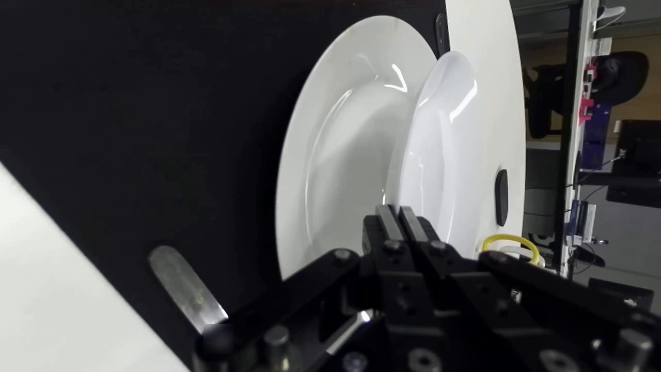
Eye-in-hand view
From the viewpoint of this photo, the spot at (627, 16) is 268.5cm away.
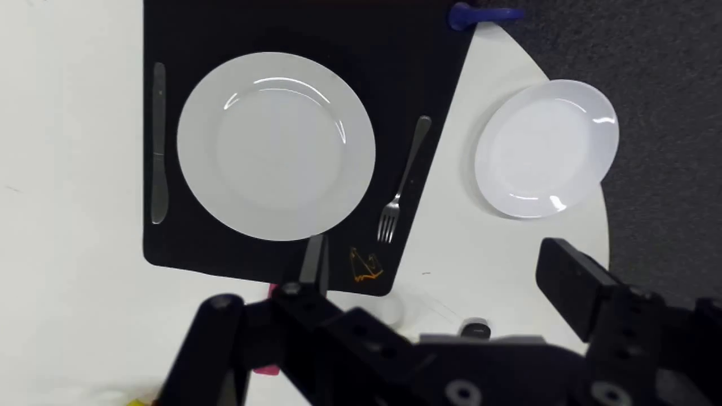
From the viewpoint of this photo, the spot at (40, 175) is 49.2cm away.
